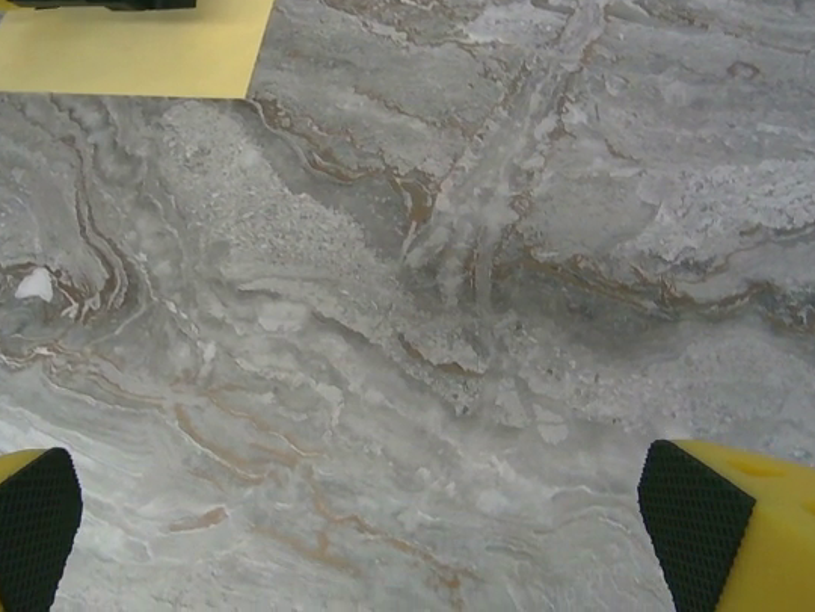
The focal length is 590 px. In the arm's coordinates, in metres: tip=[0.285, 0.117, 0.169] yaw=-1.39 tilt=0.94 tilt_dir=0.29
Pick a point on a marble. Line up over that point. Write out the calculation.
Marble: at (356, 331)
Spot straight below the gripper: (420, 524)
Error right in the picture ≈ -0.023 m
Error up in the picture ≈ 0.079 m
Picture right, in the arm's axes = (cos(yaw), sin(yaw)) = (cos(-1.39), sin(-1.39)) = (0.180, -0.984)
Picture up, in the arm's axes = (-sin(yaw), cos(yaw)) = (0.984, 0.180)
Move = error right × picture right + error up × picture up = -0.023 × (0.180, -0.984) + 0.079 × (0.984, 0.180) = (0.074, 0.037) m
Target = tip + move = (0.285, 0.117) + (0.074, 0.037) = (0.359, 0.154) m
Distance to move = √(0.074² + 0.037²) = 0.083 m
Lined up to begin with (within 0.02 m)? 0.083 ≥ 0.02, so no
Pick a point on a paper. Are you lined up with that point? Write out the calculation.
Paper: at (178, 53)
Spot straight below the gripper: (420, 524)
Error right in the picture ≈ -0.127 m
Error up in the picture ≈ 0.262 m
Picture right, in the arm's axes = (cos(yaw), sin(yaw)) = (cos(-1.39), sin(-1.39)) = (0.180, -0.984)
Picture up, in the arm's axes = (-sin(yaw), cos(yaw)) = (0.984, 0.180)
Move = error right × picture right + error up × picture up = -0.127 × (0.180, -0.984) + 0.262 × (0.984, 0.180) = (0.235, 0.172) m
Target = tip + move = (0.285, 0.117) + (0.235, 0.172) = (0.520, 0.289) m
Distance to move = √(0.235² + 0.172²) = 0.291 m
Lined up (within 0.02 m)? 0.291 ≥ 0.02, so no
